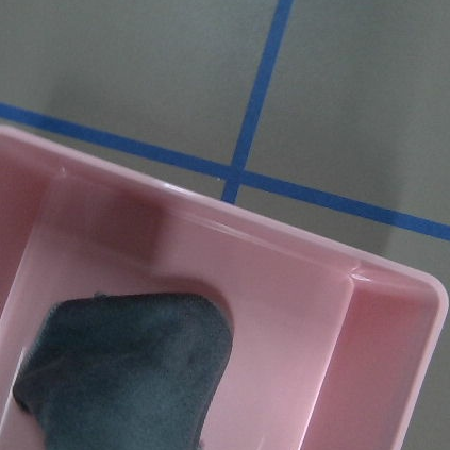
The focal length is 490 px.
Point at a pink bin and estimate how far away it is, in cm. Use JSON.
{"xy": [48, 225], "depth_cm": 34.1}
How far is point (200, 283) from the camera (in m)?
0.339
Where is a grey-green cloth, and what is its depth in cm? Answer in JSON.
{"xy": [118, 377], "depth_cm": 28.7}
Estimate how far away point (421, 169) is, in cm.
34.2
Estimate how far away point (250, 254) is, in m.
0.339
